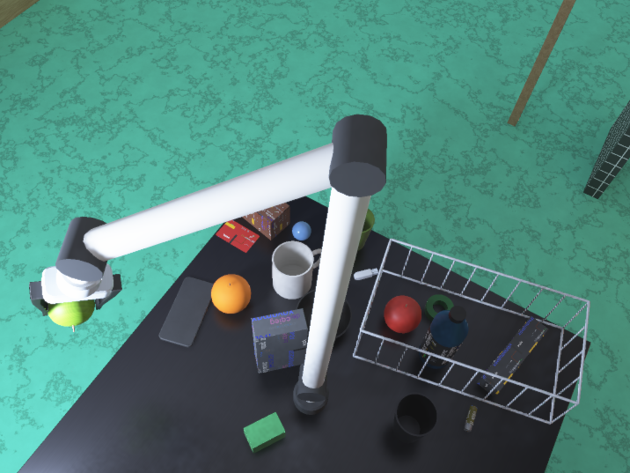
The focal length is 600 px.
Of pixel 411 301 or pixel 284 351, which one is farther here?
pixel 411 301

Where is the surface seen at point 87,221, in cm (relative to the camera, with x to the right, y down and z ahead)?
(-26.0, -1.7, 69.4)

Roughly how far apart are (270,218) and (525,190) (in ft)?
4.45

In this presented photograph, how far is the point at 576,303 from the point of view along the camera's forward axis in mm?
2067

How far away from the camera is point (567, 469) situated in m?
1.77

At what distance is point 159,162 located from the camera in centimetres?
230.4

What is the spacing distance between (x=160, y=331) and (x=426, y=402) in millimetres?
550

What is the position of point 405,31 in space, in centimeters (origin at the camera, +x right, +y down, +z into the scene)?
(41.6, -94.5, 277.7)

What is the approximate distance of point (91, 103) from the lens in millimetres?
2446

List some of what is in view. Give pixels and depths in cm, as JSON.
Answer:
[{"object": "battery", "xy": [470, 418], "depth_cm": 117.0}, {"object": "block", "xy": [264, 432], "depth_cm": 111.3}, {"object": "mug", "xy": [293, 264], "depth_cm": 134.3}]

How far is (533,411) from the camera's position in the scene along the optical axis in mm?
1162

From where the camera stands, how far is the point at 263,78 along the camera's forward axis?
256.8 centimetres

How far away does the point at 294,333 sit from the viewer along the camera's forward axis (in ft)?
3.55

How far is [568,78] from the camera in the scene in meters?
2.66

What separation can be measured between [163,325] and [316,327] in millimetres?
503

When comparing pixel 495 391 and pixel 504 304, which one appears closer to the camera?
pixel 495 391

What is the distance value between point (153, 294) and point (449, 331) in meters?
1.20

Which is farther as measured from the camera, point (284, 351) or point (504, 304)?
point (504, 304)
